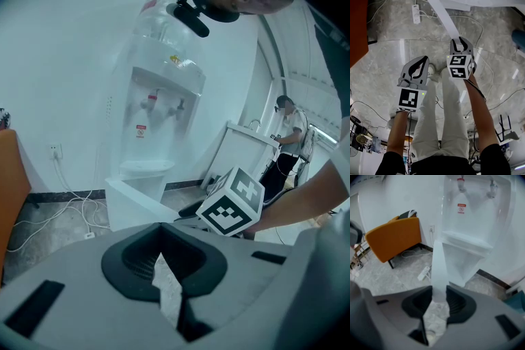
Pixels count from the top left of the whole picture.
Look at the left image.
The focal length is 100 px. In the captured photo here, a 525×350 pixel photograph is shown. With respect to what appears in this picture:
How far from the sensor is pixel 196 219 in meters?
0.195

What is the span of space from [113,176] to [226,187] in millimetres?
323

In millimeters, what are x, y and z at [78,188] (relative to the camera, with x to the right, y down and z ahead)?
(-628, 91, 503)

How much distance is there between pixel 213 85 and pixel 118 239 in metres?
0.989

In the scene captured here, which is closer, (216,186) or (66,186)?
(216,186)

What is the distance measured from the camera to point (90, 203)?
1.873 feet

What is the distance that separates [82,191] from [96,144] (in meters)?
0.352

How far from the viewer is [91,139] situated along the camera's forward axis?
42.2 centimetres

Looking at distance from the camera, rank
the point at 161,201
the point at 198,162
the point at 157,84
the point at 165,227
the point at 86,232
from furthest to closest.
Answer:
the point at 198,162 > the point at 161,201 > the point at 86,232 > the point at 157,84 > the point at 165,227

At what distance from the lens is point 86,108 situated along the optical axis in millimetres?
329

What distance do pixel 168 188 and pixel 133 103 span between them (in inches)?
33.86

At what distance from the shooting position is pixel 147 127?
31.8 cm

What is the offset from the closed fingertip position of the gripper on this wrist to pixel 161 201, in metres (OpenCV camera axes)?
(-0.111, 0.178, 0.766)

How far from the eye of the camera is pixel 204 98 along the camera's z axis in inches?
26.06

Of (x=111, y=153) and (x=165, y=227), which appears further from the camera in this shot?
(x=111, y=153)

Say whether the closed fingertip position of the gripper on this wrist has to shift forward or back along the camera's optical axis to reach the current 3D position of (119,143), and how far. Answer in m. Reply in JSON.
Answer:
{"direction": "forward", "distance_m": 0.151}

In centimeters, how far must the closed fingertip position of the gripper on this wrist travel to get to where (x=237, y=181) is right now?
10.4

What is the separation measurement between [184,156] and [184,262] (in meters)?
0.849

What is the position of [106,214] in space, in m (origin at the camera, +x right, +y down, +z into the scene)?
(-0.437, 0.267, 0.562)

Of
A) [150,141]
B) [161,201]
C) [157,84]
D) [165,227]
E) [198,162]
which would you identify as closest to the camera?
[165,227]

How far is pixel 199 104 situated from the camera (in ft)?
2.197

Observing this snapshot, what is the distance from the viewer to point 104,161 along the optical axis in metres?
0.523

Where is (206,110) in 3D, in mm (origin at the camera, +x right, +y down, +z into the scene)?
(255, -501, 730)

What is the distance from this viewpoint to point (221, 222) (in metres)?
0.136

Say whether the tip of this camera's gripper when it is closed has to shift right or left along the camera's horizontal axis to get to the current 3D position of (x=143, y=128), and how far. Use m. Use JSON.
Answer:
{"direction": "left", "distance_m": 0.093}

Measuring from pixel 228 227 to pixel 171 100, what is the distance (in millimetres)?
385

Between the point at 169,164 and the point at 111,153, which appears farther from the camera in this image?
the point at 169,164
